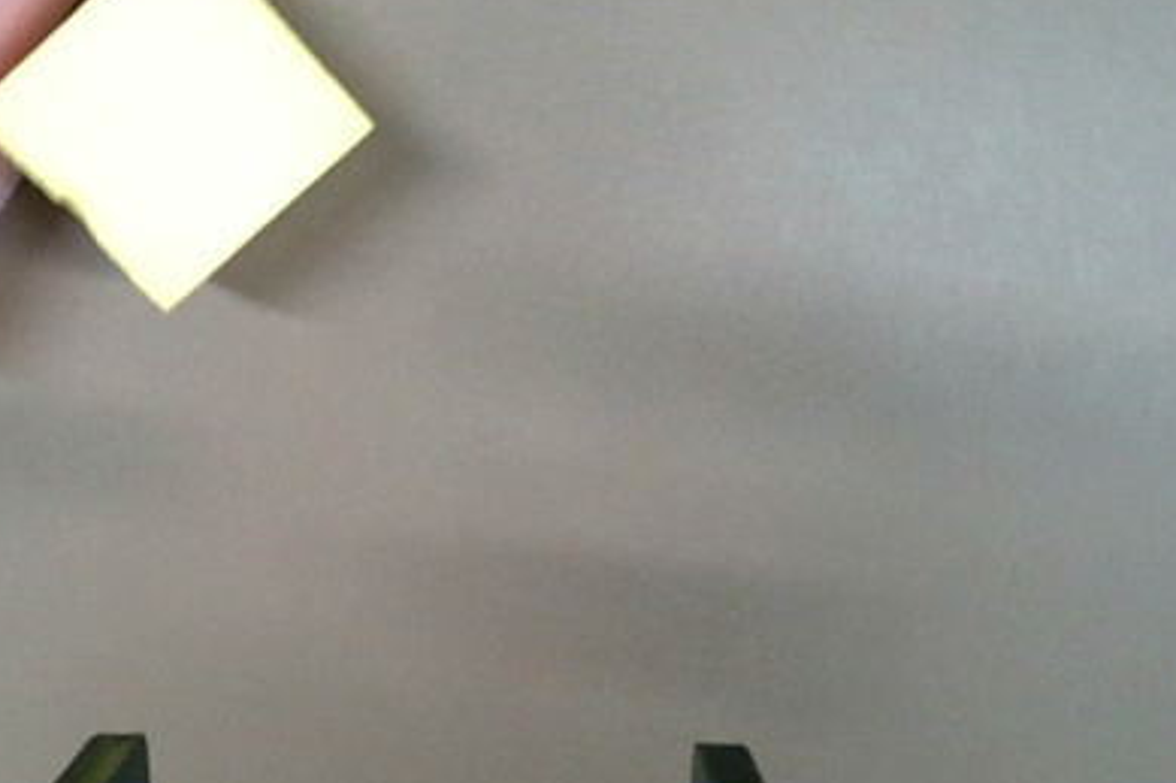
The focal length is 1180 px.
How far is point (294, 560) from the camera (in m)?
0.34
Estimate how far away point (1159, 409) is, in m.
0.35
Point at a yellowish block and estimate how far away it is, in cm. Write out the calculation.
Pixel: (170, 110)
Edge pixels: (80, 13), (267, 223)
Span in the image = sqrt((267 - 80)**2 + (223 - 13)**2) = 281 px
Actual span ~ 5.9 cm
Distance = focal length * actual span / span in the image = 1180 * 5.9 / 281 = 24.8 cm
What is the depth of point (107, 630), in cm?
33.7
